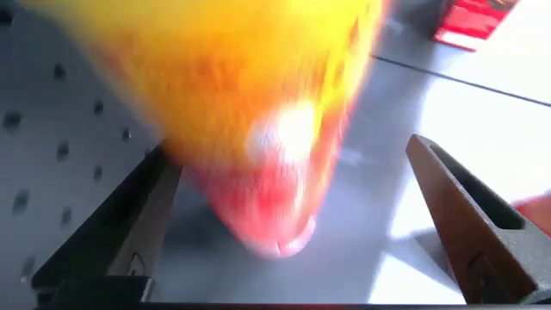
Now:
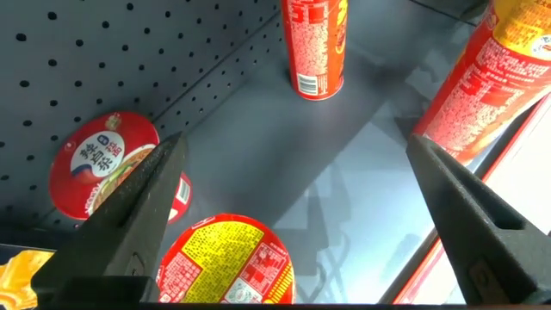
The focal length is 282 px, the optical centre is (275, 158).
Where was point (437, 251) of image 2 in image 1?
out of view
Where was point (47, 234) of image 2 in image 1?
out of view
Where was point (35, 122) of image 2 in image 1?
out of view
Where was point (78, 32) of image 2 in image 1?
out of view
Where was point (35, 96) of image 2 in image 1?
out of view
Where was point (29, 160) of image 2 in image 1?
out of view
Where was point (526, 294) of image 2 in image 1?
on the gripper
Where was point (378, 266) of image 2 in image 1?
out of view
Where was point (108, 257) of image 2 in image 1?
on the gripper
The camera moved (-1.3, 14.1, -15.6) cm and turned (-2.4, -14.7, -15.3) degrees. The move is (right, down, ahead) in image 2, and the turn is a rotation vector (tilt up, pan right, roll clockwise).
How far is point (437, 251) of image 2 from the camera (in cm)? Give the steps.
In image 1: out of view, so can't triangulate
Estimated depth ≈ 26.9 cm
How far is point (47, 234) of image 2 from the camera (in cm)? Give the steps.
In image 1: out of view, so can't triangulate
Estimated depth ≈ 27.9 cm
